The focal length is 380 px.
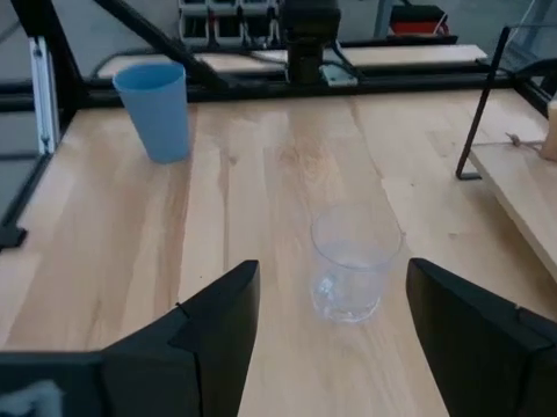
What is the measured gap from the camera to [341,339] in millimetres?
316

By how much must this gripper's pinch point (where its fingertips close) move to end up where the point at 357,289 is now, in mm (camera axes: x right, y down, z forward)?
(46, 44, 179)

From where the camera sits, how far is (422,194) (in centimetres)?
44.2

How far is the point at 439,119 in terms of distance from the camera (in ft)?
1.83

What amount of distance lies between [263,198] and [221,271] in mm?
110

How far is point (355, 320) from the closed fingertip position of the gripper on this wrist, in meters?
0.24

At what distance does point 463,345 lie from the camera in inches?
2.91

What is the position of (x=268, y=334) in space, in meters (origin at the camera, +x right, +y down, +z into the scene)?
(-0.008, 0.108, 0.321)

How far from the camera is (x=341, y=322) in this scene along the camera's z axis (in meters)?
0.33

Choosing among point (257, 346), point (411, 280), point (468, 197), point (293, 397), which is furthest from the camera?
point (468, 197)

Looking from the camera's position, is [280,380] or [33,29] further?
[33,29]

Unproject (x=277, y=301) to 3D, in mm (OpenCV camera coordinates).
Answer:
(0, 86, 344)

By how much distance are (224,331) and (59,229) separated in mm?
408

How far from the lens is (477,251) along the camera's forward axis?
14.86 inches

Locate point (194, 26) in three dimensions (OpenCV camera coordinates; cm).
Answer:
(-44.9, -98.3, 203.2)

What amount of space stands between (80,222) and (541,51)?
3.48 metres

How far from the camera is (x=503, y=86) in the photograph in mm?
625

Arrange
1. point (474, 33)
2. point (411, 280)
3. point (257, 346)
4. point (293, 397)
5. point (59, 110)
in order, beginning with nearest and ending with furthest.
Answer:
1. point (411, 280)
2. point (293, 397)
3. point (257, 346)
4. point (59, 110)
5. point (474, 33)

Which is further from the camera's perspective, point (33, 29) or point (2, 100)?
point (2, 100)

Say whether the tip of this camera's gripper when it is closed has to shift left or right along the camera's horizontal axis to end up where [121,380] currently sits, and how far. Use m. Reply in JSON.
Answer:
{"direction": "left", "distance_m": 0.032}

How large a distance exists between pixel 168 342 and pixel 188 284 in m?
0.31

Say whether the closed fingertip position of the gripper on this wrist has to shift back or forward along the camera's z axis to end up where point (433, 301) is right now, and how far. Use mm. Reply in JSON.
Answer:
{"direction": "back", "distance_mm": 22}

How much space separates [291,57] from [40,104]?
14.17 inches

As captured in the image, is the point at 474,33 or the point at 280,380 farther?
the point at 474,33

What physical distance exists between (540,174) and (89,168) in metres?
0.54

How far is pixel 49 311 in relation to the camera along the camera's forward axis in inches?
13.51

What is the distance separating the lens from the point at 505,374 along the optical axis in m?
0.06
